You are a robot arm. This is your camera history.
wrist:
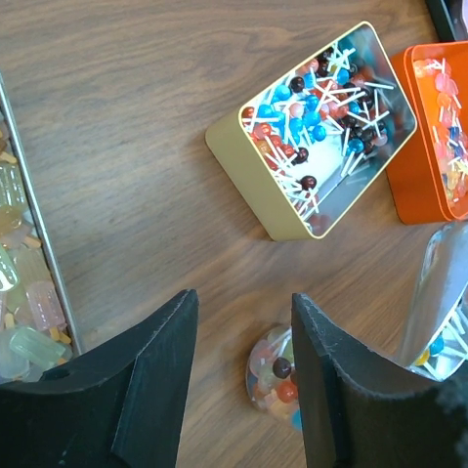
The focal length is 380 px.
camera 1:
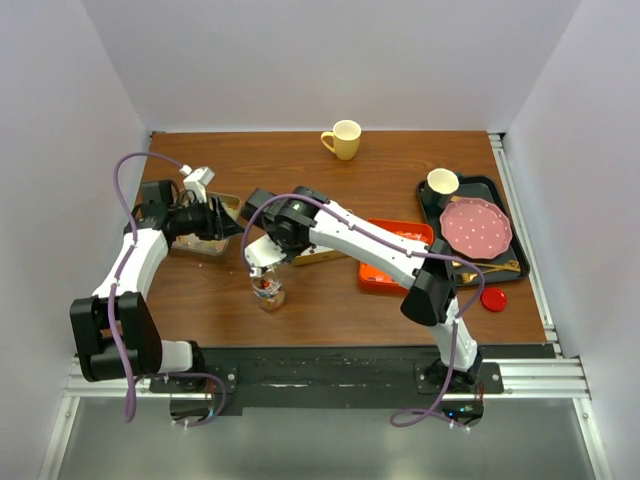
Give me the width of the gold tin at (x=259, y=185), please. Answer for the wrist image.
about 5.0 in
